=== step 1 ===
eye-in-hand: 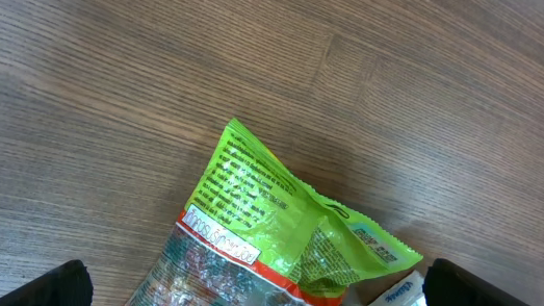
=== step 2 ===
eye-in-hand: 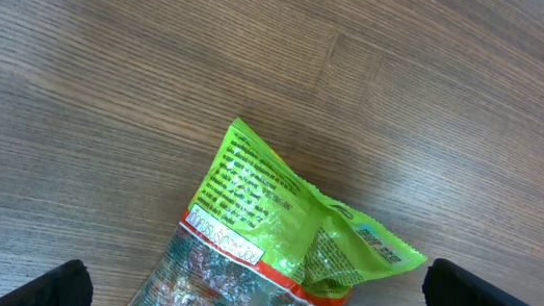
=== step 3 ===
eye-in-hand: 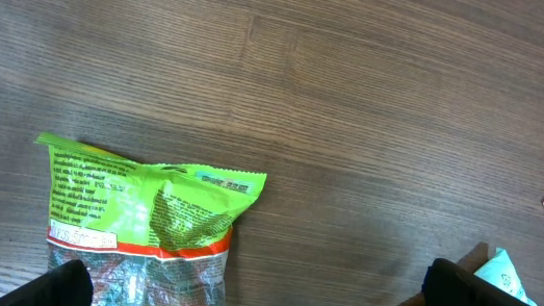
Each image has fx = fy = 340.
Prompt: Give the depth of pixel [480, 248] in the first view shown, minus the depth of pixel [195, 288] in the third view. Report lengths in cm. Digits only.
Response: 7.5

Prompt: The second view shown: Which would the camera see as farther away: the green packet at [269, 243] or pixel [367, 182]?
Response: pixel [367, 182]

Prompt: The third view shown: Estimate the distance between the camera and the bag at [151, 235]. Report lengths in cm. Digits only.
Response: 21.0

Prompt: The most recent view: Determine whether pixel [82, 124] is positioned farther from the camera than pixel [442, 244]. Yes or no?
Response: no

